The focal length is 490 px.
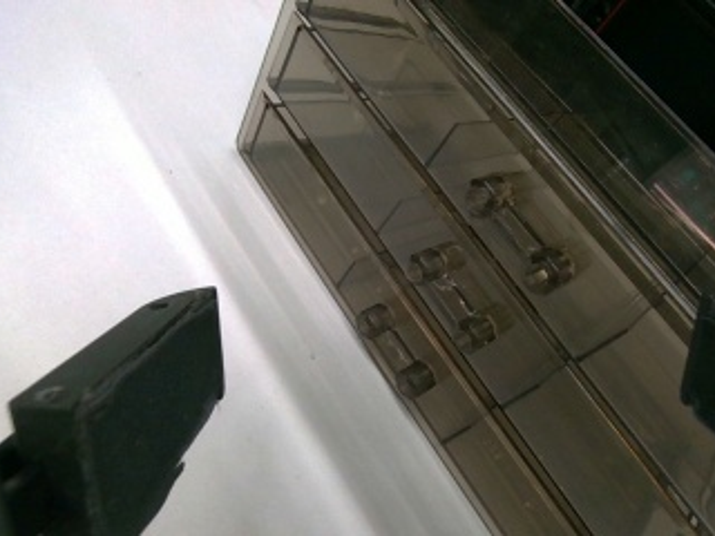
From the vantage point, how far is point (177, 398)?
7.5 cm

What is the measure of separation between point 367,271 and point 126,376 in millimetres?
120

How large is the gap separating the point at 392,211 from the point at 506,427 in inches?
3.12

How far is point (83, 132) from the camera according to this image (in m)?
0.194

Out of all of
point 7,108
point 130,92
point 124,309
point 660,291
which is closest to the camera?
point 660,291

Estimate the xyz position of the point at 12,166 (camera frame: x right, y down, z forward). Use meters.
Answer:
(-0.116, -0.034, 0.174)

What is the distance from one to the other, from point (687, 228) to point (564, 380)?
5.03 inches

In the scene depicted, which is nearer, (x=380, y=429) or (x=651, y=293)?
(x=651, y=293)

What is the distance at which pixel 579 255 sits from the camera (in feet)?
0.390

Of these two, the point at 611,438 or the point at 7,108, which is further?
the point at 7,108

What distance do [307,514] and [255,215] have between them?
0.115 metres

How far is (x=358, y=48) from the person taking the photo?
15.8 cm

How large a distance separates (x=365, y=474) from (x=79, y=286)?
10.9cm

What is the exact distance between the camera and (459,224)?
145 mm

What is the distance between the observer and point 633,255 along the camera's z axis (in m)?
0.109

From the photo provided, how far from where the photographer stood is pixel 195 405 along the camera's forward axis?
80mm

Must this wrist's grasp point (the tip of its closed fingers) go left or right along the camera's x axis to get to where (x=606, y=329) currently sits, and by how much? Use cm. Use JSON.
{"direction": "right", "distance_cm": 4.5}

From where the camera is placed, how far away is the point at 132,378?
0.065 metres

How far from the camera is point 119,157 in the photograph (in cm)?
19.4

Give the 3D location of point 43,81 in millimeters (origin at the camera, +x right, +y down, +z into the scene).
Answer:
(-122, -73, 200)

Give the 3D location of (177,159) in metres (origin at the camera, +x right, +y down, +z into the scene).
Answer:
(-0.073, -0.044, 0.205)

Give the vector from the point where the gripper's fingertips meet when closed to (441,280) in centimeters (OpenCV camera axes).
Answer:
(0.7, -0.3, 4.0)

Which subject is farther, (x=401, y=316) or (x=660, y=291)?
(x=401, y=316)

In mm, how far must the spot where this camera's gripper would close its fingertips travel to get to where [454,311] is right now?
40

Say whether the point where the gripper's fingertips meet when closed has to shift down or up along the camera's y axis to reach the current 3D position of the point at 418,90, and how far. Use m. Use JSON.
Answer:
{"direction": "up", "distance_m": 0.060}

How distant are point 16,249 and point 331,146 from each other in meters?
0.104

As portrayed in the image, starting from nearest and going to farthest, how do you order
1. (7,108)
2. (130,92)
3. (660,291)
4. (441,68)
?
1. (660,291)
2. (441,68)
3. (7,108)
4. (130,92)
